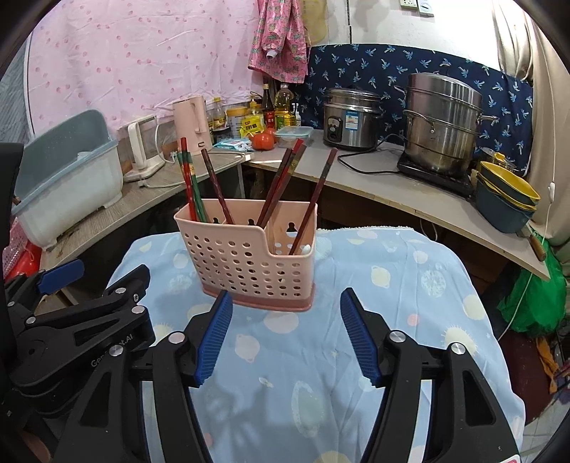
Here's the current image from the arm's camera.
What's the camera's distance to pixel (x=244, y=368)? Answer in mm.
248 millimeters
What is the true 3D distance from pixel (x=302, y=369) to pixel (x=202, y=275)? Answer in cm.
20.4 centimeters
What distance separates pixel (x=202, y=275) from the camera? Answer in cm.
32.8 centimeters
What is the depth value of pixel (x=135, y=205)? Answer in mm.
497 millimeters
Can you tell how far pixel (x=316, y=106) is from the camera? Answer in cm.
110.5 centimeters
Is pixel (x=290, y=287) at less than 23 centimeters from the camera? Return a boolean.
false
